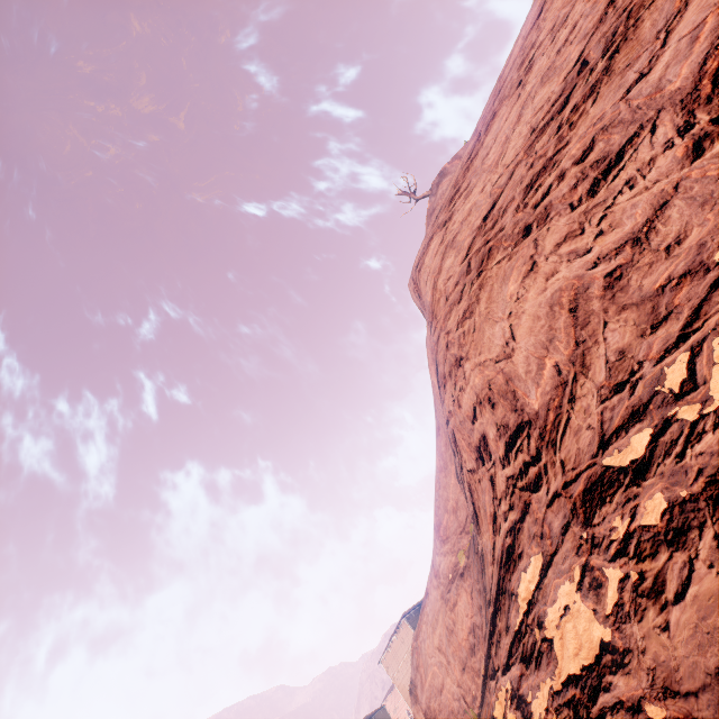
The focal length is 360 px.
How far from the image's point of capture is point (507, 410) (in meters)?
4.44

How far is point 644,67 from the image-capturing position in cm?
348

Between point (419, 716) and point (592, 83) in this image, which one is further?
point (419, 716)

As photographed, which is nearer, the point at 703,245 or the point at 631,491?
the point at 631,491

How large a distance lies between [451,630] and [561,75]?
18453mm

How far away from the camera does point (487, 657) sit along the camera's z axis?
164 inches

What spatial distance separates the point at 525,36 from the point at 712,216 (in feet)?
31.2

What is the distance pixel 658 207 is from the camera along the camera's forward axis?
2.87 m

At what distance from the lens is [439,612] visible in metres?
17.2

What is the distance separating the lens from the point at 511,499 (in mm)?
4164

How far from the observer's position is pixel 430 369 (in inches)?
733

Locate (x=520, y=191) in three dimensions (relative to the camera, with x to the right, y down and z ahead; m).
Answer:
(2.37, -2.47, 5.29)

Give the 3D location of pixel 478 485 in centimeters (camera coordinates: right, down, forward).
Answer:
(177, 189, 536)

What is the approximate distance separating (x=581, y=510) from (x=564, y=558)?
0.37 meters

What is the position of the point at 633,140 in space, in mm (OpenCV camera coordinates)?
(2504, -2000, 3291)

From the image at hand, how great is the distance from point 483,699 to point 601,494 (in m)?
3.27

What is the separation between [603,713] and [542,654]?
874 mm

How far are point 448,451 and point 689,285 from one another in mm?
17389

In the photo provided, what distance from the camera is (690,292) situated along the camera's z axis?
7.64ft

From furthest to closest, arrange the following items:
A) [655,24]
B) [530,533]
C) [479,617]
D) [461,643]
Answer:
1. [461,643]
2. [479,617]
3. [655,24]
4. [530,533]

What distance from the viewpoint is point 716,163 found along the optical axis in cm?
248

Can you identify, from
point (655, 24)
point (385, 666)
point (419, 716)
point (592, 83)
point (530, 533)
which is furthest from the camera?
point (385, 666)

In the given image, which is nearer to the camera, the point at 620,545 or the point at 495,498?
the point at 620,545
